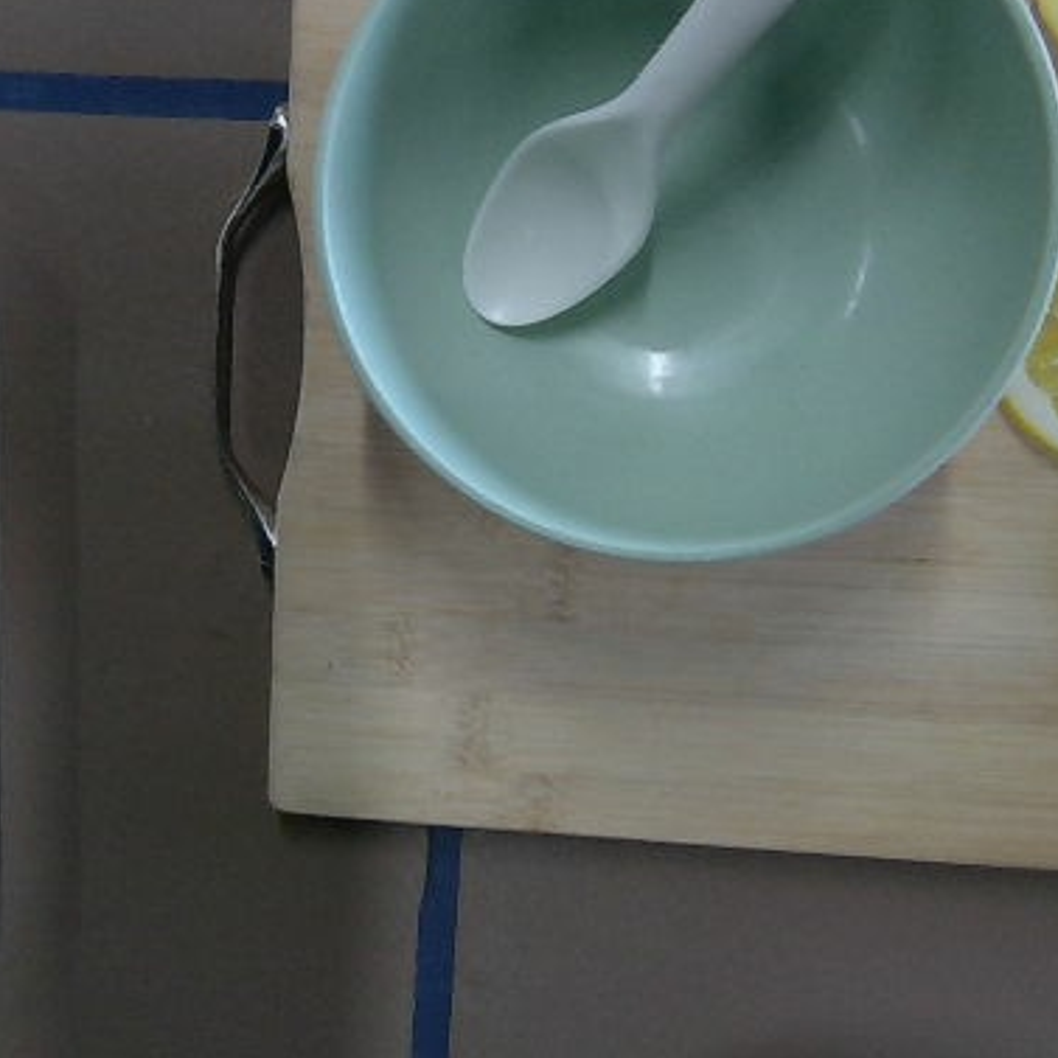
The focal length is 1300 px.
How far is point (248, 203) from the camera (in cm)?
32.8
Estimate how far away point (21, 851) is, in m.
0.35
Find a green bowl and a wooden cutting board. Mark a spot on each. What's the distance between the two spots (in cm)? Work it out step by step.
Green bowl: pixel (829, 307), depth ≈ 27.7 cm
Wooden cutting board: pixel (910, 686), depth ≈ 31.0 cm
Offset across the image ≈ 9.2 cm
Depth offset = 31.0 − 27.7 = 3.3 cm
Total distance = √(offset across the image² + depth offset²) = √(9.2² + 3.3²) = 9.8 cm
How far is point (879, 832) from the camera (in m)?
0.31
